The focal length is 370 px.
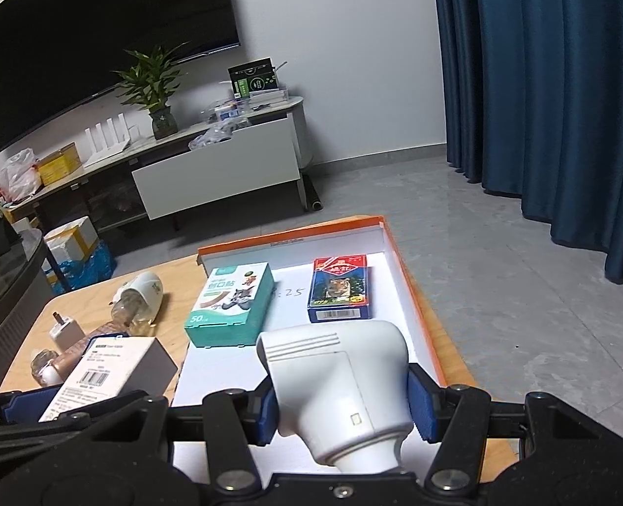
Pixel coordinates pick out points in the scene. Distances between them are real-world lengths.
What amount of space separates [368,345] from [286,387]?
3.1 cm

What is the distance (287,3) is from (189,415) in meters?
1.72

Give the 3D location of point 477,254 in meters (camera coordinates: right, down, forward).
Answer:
(0.505, -0.002, 1.047)

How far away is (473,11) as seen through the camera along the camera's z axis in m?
1.10

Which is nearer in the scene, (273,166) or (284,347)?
(284,347)

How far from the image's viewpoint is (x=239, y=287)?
0.38 m

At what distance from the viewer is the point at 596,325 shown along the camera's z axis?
0.69 meters

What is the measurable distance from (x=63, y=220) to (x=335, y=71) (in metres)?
1.40

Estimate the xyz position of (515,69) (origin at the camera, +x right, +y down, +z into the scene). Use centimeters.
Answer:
(69.9, -67.8, 104.1)

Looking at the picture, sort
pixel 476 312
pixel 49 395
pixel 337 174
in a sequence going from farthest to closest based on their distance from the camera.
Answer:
pixel 337 174
pixel 476 312
pixel 49 395

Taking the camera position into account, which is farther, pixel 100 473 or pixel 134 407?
pixel 134 407

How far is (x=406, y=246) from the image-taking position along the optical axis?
1.17 m

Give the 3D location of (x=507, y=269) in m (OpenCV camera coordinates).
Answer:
(0.564, 0.040, 0.954)

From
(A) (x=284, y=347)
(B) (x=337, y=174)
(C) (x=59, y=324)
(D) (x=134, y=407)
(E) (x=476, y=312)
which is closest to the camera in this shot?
(D) (x=134, y=407)

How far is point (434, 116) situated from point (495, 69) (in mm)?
592

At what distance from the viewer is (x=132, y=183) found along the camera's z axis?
1.39m

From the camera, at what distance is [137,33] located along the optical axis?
50.35 inches

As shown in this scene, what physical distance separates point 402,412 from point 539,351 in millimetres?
775

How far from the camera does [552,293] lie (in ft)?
2.72

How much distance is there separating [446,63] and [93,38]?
159.7cm

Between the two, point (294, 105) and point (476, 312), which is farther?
point (294, 105)

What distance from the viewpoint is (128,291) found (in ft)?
1.29

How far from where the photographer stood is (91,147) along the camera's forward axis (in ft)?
4.98
